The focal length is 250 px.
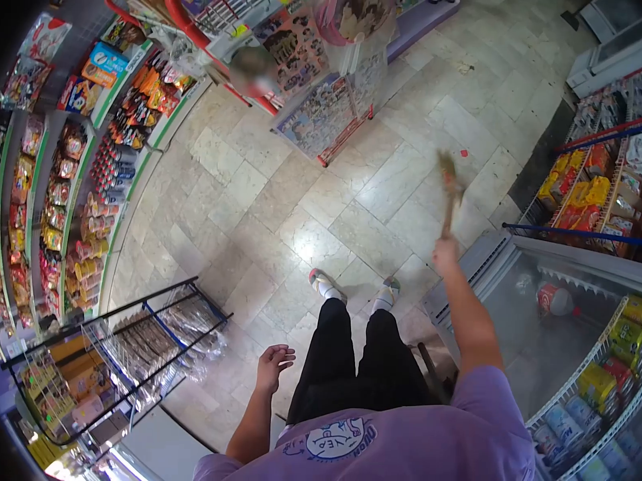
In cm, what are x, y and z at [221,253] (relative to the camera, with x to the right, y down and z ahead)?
(-57.4, 7.2, 134.4)

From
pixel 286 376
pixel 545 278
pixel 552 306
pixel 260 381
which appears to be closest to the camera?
pixel 260 381

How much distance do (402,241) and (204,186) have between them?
3.794ft

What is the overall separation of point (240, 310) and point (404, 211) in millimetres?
1060

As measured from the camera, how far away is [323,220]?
48.67 inches

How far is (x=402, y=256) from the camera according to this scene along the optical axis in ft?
3.90

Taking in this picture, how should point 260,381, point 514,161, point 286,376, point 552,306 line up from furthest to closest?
point 286,376 → point 514,161 → point 552,306 → point 260,381

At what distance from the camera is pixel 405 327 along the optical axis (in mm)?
1238

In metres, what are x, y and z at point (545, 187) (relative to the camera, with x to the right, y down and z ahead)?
(1.151, -0.289, 0.858)

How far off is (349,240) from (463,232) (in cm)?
58.4

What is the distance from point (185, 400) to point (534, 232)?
272.2 centimetres

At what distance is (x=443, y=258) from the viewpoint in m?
0.53

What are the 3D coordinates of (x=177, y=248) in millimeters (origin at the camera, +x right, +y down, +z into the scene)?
(-938, 44, 1412)

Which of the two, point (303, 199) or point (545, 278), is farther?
point (303, 199)

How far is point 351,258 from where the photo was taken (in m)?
1.22

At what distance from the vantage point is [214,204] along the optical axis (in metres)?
1.33

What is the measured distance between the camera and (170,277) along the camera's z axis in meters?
1.47

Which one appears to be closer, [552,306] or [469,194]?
[552,306]

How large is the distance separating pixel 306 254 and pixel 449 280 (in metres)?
0.86

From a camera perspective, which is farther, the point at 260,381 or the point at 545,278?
the point at 545,278

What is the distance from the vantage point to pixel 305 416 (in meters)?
0.42

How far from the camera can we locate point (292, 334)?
4.387 ft

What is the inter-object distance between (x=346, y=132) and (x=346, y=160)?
185 mm
